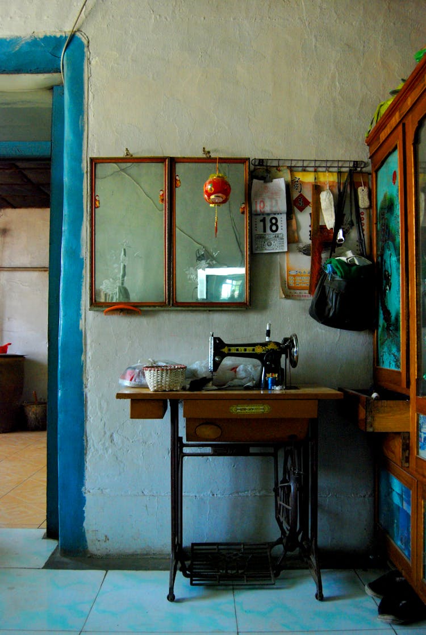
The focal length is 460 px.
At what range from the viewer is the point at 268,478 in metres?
2.61

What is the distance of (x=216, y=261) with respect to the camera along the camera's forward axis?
8.64 ft

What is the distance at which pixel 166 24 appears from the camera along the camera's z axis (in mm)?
2703

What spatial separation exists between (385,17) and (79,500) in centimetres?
327

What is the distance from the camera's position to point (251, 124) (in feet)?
8.81

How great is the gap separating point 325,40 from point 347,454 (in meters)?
2.39

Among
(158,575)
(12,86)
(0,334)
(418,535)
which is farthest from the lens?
(0,334)

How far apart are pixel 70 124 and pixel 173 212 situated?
791 millimetres

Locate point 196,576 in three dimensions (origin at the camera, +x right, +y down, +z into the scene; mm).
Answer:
(-78, 1247, 2236)

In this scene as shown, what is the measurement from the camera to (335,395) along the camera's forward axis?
81.6 inches

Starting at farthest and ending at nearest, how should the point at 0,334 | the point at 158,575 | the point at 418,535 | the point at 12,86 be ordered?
the point at 0,334 → the point at 12,86 → the point at 158,575 → the point at 418,535

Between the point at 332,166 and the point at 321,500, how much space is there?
1.90 meters

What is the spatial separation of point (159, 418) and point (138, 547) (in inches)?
38.0

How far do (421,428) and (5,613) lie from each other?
78.7 inches

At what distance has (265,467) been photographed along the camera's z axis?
2615 millimetres

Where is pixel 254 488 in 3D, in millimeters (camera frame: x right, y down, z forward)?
(231, 954, 2602)

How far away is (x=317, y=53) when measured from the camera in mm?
2699

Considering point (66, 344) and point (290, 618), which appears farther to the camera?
point (66, 344)

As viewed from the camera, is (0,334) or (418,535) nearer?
(418,535)

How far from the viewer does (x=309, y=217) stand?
2682 millimetres

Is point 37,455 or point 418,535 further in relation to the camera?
point 37,455

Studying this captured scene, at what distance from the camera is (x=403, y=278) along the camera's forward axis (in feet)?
7.20

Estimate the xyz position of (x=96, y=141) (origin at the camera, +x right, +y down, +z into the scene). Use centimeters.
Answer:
(-67, -101, 268)
